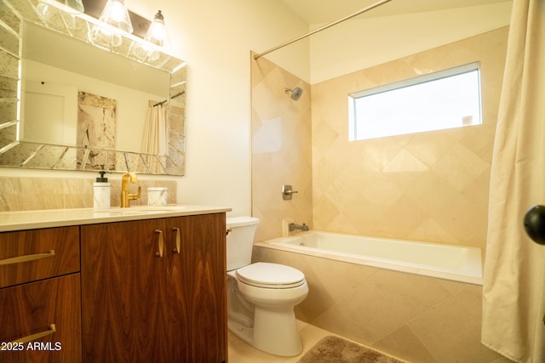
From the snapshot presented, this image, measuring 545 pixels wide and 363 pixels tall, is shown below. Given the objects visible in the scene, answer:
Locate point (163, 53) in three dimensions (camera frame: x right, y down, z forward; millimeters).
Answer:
(-680, -794, 1515)

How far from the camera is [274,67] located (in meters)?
2.35

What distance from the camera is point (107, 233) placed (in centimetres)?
80

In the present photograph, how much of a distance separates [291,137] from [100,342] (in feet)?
6.98

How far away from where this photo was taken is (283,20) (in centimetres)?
250

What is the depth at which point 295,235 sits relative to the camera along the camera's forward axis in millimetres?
2396

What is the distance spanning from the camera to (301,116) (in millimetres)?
2676

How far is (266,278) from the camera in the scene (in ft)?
4.69

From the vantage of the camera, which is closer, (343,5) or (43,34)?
(43,34)

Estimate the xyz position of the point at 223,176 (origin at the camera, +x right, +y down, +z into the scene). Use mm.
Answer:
(-376, -39, 1871)

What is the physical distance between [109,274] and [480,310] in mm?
1631

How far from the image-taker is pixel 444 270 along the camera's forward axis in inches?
53.5

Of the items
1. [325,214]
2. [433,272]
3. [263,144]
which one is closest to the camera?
[433,272]

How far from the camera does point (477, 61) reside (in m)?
1.90

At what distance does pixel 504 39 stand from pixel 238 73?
2012mm

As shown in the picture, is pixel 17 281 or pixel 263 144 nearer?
pixel 17 281

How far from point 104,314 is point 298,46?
2813mm

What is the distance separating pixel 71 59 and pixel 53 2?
260 mm

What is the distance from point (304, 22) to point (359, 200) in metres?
2.08

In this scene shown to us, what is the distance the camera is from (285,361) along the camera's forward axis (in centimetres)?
139

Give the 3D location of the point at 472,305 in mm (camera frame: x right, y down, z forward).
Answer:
(992, 618, 1211)

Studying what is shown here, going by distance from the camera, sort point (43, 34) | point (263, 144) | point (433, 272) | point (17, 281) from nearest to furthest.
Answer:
1. point (17, 281)
2. point (43, 34)
3. point (433, 272)
4. point (263, 144)
